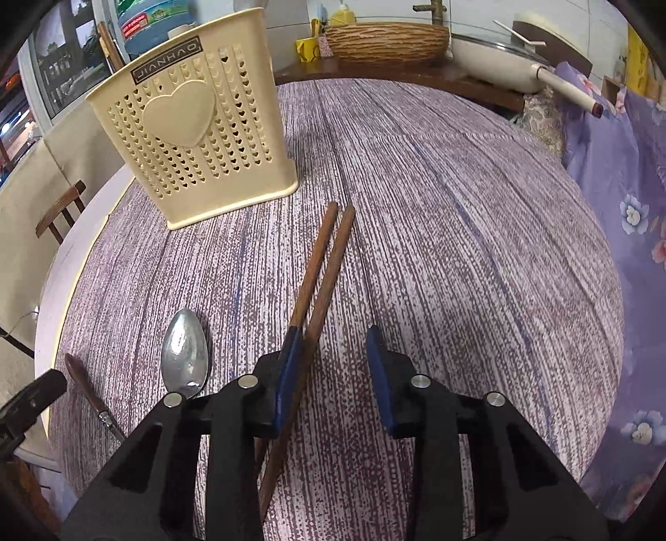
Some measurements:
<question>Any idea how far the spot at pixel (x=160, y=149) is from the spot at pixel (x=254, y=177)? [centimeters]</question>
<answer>8.2 cm</answer>
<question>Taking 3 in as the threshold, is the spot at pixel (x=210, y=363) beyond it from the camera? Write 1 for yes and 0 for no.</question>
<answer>1</answer>
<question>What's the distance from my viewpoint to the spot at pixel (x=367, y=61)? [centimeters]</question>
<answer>52.7 cm</answer>
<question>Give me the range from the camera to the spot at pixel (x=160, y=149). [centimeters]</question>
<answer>14.4 cm</answer>
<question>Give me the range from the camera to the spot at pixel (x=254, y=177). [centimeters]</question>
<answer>19.0 cm</answer>
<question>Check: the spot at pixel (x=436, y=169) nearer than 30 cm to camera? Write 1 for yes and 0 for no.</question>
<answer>1</answer>
